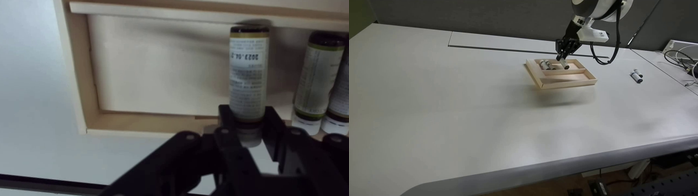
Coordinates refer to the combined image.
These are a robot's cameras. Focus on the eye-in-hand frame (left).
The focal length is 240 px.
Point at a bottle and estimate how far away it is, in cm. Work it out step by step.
Position in the image: (249, 77)
Opposite edges: (229, 69), (267, 72)
Apparent size = sqrt((267 - 229)^2 + (72 - 69)^2) = 38 px
Physical size: about 2.3 cm
Depth = focal length * physical size / apparent size = 240 * 2.3 / 38 = 14.5 cm
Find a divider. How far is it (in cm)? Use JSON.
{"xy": [189, 15], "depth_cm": 15.4}
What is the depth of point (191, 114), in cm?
20.9
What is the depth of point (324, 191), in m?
0.077
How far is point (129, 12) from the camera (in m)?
0.152
